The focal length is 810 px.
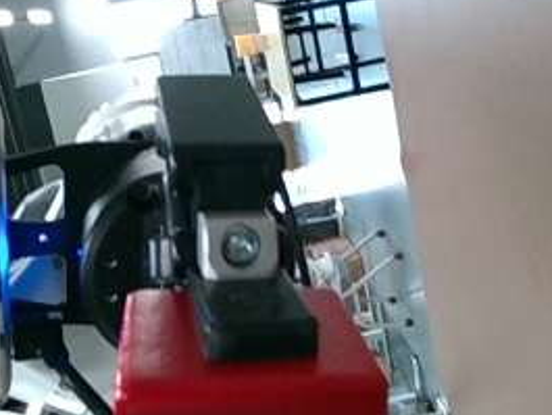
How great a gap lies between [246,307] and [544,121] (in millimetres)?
683

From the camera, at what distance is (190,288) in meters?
0.167

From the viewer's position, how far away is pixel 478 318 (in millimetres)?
1150

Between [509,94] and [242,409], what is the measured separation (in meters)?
0.766

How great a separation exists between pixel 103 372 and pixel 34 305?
1.30 inches

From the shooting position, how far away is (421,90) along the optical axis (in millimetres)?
1175

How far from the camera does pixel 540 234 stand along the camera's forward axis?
0.846m

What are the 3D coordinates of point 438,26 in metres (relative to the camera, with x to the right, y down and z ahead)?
(0.208, -0.233, 1.028)

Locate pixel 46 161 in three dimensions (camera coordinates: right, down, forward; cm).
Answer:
(-7.9, -1.6, 27.5)

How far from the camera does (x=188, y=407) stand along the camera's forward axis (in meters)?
0.137

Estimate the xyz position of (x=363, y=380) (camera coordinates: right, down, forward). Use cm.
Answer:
(1.5, 3.0, 14.1)

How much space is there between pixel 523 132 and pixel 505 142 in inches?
2.41

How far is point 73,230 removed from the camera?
0.268 metres

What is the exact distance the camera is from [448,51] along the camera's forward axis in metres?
1.011

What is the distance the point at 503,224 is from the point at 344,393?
849 mm

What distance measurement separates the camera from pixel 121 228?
0.821 feet

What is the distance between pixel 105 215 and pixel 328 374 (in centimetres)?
12.8

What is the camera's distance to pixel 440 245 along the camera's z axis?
1.260m
